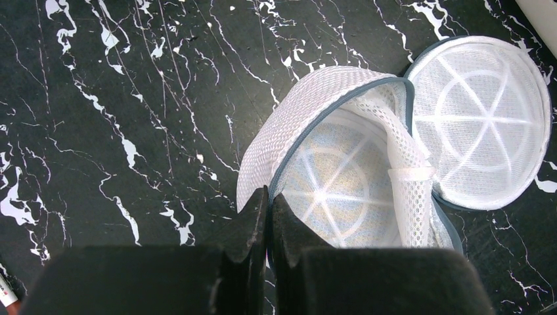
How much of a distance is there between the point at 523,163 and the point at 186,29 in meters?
0.346

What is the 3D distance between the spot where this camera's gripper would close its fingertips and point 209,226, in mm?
146

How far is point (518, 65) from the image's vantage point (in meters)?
0.262

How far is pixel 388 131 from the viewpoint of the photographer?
16.4cm

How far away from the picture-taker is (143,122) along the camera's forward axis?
271 millimetres

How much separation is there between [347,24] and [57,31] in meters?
0.277

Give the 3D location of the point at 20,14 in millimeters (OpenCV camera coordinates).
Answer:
(-240, -138, 267)

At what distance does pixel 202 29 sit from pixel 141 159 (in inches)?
5.41

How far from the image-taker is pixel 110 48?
26.9 centimetres

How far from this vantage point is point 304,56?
271mm

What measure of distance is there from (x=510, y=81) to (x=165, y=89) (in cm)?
32.5

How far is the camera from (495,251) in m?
0.278

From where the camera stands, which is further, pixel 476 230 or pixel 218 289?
pixel 476 230

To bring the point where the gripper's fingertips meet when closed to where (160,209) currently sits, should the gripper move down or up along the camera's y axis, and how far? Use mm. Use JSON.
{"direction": "down", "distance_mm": 29}

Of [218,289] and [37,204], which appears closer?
[218,289]

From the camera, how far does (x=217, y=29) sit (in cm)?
26.9

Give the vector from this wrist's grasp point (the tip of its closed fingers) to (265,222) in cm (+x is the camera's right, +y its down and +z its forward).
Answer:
(-0.1, 0.2, -5.4)

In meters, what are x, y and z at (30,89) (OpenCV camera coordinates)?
(-0.233, -0.068, 0.269)

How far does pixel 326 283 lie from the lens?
31 mm

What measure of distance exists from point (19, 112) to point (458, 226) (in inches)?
17.34

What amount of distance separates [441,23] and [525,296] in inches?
11.09

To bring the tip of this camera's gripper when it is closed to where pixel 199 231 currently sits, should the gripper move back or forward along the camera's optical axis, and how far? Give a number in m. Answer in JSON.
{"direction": "forward", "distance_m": 0.125}

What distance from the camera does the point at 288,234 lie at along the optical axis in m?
0.085

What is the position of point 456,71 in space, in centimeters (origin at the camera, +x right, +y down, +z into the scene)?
(16.9, -8.2, 26.0)
